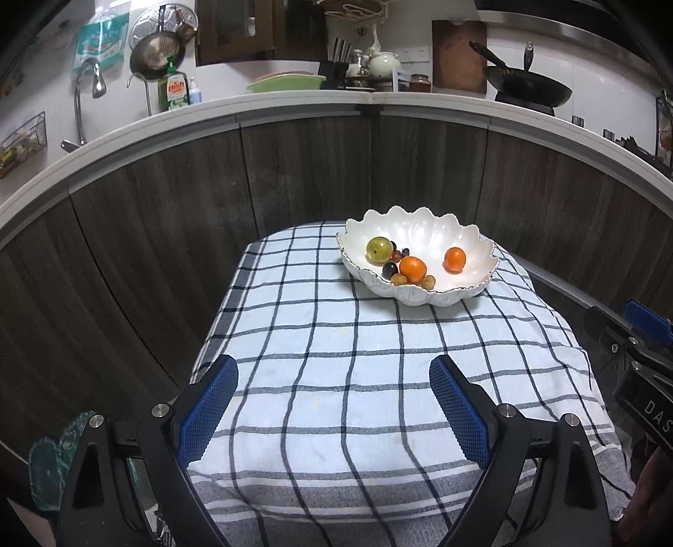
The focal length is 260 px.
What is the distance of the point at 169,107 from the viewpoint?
1.987 feet

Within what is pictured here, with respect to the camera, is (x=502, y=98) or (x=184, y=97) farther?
(x=184, y=97)

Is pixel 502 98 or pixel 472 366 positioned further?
pixel 502 98

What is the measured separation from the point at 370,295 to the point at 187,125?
492 mm

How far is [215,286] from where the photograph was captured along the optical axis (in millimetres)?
614

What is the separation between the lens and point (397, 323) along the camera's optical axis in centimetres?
36.5

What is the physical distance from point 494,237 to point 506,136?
281 millimetres

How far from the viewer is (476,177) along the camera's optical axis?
1.842 ft

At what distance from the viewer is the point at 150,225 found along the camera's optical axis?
431 millimetres

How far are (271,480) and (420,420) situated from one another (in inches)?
6.61

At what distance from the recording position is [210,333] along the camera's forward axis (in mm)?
357

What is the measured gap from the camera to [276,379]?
29.6 centimetres

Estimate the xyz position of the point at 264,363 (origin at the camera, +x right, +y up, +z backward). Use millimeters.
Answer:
(-87, -100, -315)

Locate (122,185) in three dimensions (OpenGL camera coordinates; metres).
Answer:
(-0.407, 0.194, -0.350)

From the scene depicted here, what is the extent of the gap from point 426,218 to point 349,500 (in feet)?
1.70

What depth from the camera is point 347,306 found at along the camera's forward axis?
1.300ft

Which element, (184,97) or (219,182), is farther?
(184,97)

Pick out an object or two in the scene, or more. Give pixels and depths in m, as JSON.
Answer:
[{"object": "checked cloth", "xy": [320, 337], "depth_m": 0.350}, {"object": "desk", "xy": [337, 379], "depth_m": 0.295}, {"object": "green-yellow fruit", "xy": [379, 249], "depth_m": 0.449}, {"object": "orange", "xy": [413, 269], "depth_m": 0.403}, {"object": "white scalloped bowl", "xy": [471, 248], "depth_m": 0.445}]
